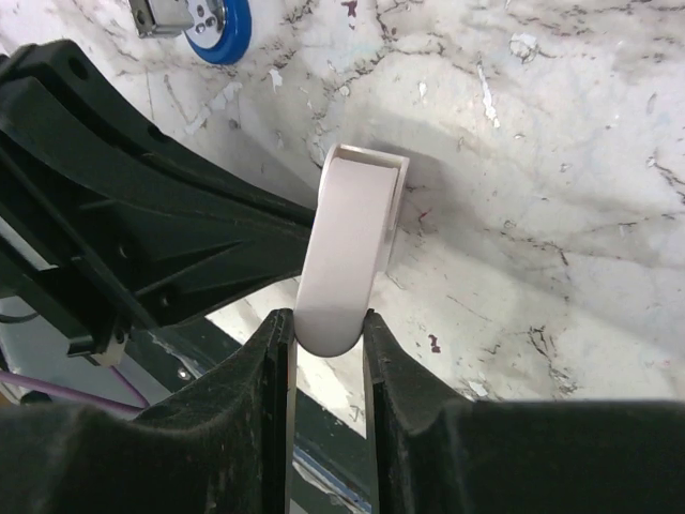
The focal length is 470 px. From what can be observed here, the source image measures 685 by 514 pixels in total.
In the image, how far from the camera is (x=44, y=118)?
0.133 metres

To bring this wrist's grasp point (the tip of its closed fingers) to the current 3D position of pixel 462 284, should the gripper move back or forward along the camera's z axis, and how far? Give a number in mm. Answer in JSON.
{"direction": "forward", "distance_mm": 32}

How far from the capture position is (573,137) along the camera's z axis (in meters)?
0.137

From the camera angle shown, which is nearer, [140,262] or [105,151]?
[105,151]

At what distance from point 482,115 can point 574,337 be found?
0.084 metres

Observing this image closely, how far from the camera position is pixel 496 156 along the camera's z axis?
0.153 metres

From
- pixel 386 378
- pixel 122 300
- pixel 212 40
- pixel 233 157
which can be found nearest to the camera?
pixel 386 378

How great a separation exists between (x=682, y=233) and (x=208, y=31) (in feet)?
0.609

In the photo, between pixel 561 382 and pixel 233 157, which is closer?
pixel 561 382

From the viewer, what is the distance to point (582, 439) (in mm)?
31

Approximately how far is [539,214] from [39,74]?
165 millimetres

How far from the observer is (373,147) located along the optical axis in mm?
180

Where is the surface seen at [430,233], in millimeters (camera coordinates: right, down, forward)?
(34, -9, 181)

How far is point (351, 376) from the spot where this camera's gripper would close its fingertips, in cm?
10.9

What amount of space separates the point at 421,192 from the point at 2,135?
13.3cm

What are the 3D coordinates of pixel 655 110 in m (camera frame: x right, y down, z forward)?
(0.083, -0.039, 0.122)

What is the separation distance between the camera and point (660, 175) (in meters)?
0.127

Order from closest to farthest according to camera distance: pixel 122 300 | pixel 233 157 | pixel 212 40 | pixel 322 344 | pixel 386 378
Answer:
pixel 386 378 → pixel 322 344 → pixel 122 300 → pixel 212 40 → pixel 233 157

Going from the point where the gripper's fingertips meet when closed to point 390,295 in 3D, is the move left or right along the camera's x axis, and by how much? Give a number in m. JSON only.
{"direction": "right", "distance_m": 0.025}

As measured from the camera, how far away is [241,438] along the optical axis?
70 millimetres

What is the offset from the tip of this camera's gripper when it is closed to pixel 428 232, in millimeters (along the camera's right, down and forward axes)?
(37, -29, 32)

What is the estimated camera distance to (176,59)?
22.7 centimetres

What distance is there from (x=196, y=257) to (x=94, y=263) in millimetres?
35

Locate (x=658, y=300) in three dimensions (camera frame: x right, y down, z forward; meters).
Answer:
(0.097, 0.013, 0.141)

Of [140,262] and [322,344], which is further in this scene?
[140,262]

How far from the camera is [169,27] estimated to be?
17.5cm

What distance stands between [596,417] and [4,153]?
0.502 feet
